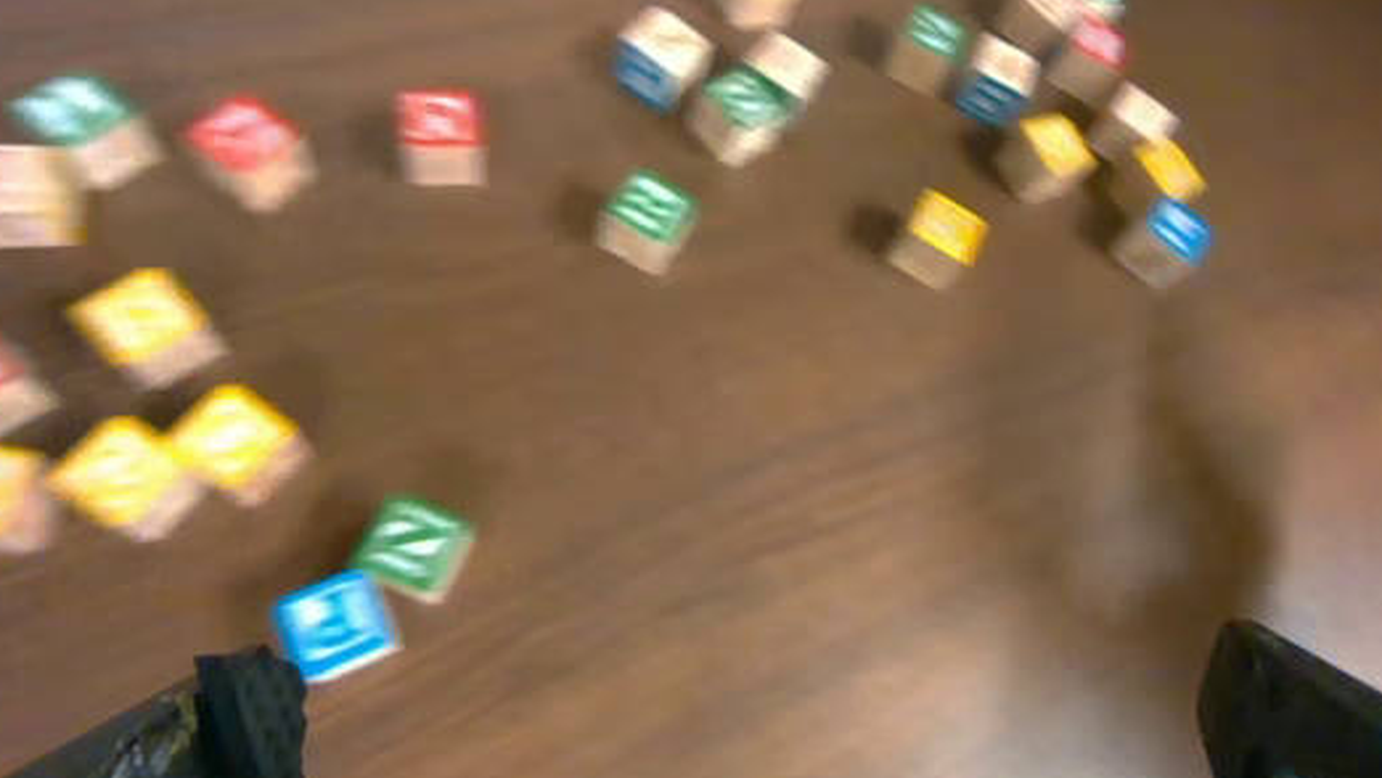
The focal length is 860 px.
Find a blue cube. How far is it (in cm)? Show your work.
Location: (337, 633)
Edge pixels: (317, 585), (351, 669)
Span in the image = sqrt((351 - 317)^2 + (669 - 585)^2) = 91 px
Actual span ≈ 3.2 cm
Depth = focal length * actual span / span in the image = 860 * 3.2 / 91 = 30.2 cm
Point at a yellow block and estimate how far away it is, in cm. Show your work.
Location: (231, 432)
Edge pixels: (197, 471), (262, 401)
Span in the image = sqrt((262 - 197)^2 + (471 - 401)^2) = 96 px
Actual span ≈ 3.3 cm
Depth = focal length * actual span / span in the image = 860 * 3.3 / 96 = 29.6 cm
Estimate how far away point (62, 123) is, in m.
0.345
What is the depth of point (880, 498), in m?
0.402
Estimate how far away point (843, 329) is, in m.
0.431
